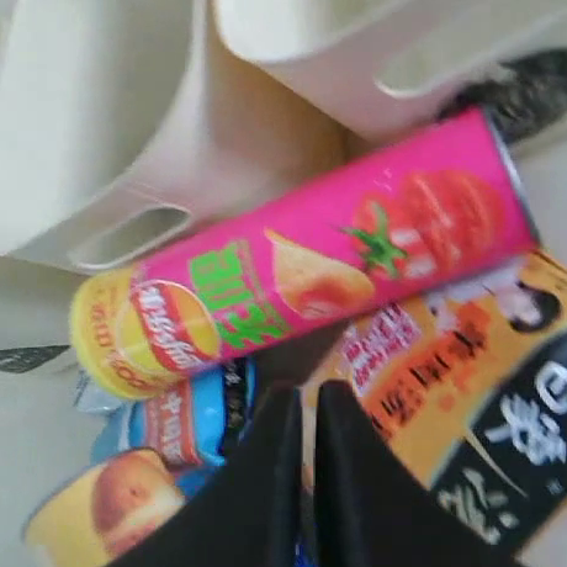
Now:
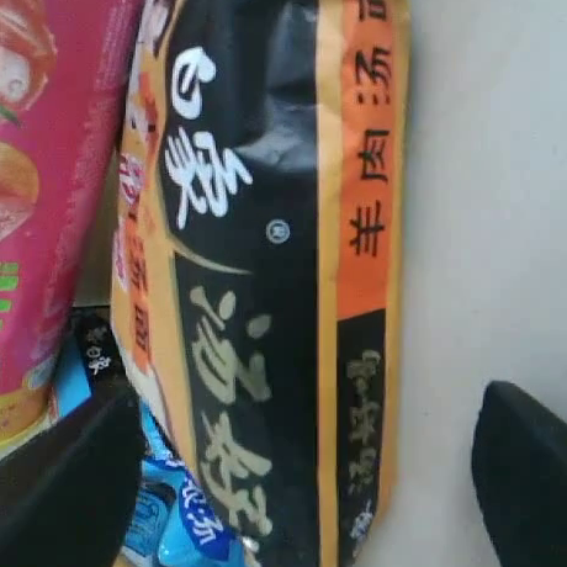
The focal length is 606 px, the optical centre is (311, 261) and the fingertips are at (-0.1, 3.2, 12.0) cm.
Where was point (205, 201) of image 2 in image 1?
[525, 447]
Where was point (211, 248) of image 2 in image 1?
[508, 467]
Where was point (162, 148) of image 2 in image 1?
[501, 389]
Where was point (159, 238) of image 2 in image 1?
[452, 421]
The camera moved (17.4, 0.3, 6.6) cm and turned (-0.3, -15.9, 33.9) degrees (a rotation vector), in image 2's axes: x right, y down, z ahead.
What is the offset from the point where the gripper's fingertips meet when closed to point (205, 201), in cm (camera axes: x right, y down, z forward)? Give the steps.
Same point in image 1: (525, 447)
Lens distortion: small
Corrected for the turn = (525, 447) rotated by (0.3, 15.9, -33.9) degrees = (815, 244)
Shift in x = 815 - 205 = 610 px
Pixels from centre = 815 - 311 = 504 px
Depth = (focal length * move right - pixels from centre * move ahead) / shift = (606 * 17.4 - 504 * 6.6) / 610 = (10544.4 - 3326.4) / 610 = 7218 / 610 = 11.8 cm
Right of the camera = (x - centre x) * depth / focal length = (205 - 311) * 11.8 / 606 = -2.1 cm
Down from the camera = (y - centre y) * depth / focal length = (201 - 261) * 11.8 / 606 = -1.2 cm
Offset = (right, down, depth) - fingertips = (-2.1, -1.2, 11.8) - (-0.1, 3.2, 12.0) = (-2.0, -4.4, -0.2) cm
Would the fingertips close on that exact spot? no
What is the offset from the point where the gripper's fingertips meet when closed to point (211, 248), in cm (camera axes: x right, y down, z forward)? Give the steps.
Same point in image 1: (508, 467)
Lens distortion: small
Corrected for the turn = (508, 467) rotated by (0.3, 15.9, -33.9) degrees = (810, 275)
Shift in x = 810 - 211 = 599 px
Pixels from centre = 810 - 311 = 499 px
Depth = (focal length * move right - pixels from centre * move ahead) / shift = (606 * 17.4 - 499 * 6.6) / 599 = (10544.4 - 3293.4) / 599 = 7251 / 599 = 12.1 cm
Right of the camera = (x - centre x) * depth / focal length = (211 - 311) * 12.1 / 606 = -2.0 cm
Down from the camera = (y - centre y) * depth / focal length = (248 - 261) * 12.1 / 606 = -0.3 cm
Offset = (right, down, depth) - fingertips = (-2.0, -0.3, 12.1) - (-0.1, 3.2, 12.0) = (-1.9, -3.5, 0.1) cm
Would the fingertips close on that exact spot? no
